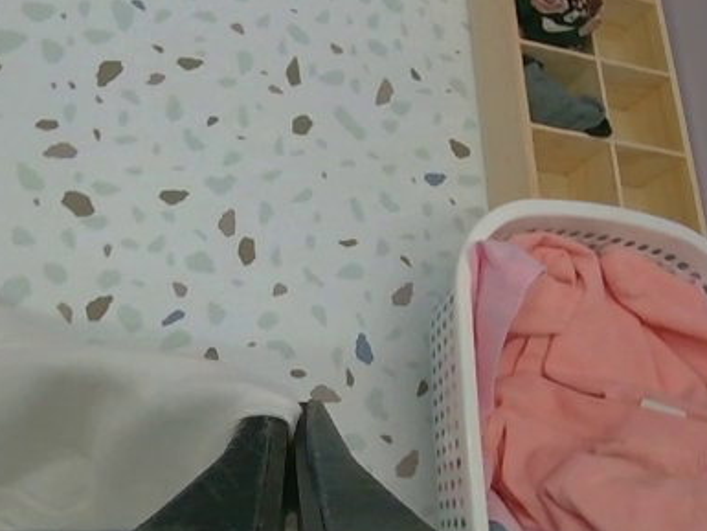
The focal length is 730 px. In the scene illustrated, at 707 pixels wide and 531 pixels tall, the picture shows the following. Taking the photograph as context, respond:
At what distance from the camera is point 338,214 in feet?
1.71

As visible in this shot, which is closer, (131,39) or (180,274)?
(180,274)

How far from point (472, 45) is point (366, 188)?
18.3 centimetres

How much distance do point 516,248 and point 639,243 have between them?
0.442ft

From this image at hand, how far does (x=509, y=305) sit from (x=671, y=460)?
0.406 feet

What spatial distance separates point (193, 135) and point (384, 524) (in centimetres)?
45.1

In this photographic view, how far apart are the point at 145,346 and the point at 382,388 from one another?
6.26 inches

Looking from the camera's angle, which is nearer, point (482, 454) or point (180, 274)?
point (482, 454)

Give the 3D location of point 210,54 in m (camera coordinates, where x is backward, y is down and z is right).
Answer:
(-0.530, -0.152, -0.104)

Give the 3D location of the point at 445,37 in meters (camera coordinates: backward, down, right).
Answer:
(-0.625, -0.188, 0.075)

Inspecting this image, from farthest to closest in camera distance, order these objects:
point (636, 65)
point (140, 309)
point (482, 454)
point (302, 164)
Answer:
point (636, 65) → point (302, 164) → point (140, 309) → point (482, 454)

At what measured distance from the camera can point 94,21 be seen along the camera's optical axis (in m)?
0.51

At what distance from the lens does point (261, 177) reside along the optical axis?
0.51 metres

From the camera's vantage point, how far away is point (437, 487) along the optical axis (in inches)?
18.10

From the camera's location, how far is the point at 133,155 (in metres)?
0.48

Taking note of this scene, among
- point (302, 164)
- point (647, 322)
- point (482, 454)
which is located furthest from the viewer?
point (302, 164)

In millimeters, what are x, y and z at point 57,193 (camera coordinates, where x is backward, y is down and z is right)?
(-448, -45, -187)

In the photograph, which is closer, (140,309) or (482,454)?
(482,454)

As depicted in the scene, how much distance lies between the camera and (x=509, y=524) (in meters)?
0.40

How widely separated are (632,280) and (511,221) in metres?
0.10

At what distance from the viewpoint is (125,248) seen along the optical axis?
0.45 m

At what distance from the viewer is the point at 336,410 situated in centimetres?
46.6

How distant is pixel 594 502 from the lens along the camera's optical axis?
39.2cm
